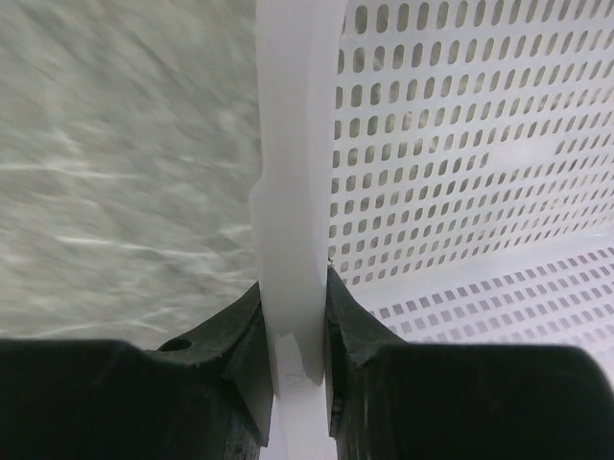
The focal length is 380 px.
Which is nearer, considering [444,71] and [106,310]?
[444,71]

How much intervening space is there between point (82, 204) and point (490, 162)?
23.5cm

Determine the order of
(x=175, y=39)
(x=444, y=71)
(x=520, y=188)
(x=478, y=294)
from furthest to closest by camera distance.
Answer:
(x=478, y=294) → (x=520, y=188) → (x=444, y=71) → (x=175, y=39)

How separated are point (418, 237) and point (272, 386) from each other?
177 mm

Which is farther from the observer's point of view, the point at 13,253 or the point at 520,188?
the point at 520,188

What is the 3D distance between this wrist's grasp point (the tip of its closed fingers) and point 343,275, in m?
0.125

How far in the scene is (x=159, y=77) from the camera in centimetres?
15.4

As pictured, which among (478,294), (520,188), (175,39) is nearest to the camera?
(175,39)

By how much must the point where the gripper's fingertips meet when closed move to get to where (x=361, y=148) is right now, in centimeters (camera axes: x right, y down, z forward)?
(3.0, -6.2, 5.5)

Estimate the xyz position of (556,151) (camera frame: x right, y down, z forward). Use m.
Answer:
(0.162, -0.051, 0.250)

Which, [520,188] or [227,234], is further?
[520,188]

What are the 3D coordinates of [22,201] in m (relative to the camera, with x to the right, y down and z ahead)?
(-0.136, -0.012, 0.174)

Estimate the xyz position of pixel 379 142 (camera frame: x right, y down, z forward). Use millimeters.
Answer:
(35, -47, 206)

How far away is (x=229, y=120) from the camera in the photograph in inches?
6.93

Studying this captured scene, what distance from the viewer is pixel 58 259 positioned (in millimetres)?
202

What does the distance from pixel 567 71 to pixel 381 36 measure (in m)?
0.119

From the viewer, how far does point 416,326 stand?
0.938 ft

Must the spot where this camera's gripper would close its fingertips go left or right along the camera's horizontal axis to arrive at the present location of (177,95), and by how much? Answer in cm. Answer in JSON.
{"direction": "left", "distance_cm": 5.4}

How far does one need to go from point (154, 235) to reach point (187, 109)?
7.8cm

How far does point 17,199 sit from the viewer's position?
6.80 inches

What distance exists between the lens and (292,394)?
0.123 m

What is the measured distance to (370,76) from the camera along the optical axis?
0.585ft

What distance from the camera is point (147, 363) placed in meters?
0.041

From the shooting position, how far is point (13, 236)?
0.609ft

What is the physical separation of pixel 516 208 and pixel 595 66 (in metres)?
0.102

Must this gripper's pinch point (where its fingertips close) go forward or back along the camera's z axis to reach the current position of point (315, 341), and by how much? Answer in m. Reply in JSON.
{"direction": "back", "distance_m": 0.033}

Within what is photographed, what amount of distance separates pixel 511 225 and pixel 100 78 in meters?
0.281
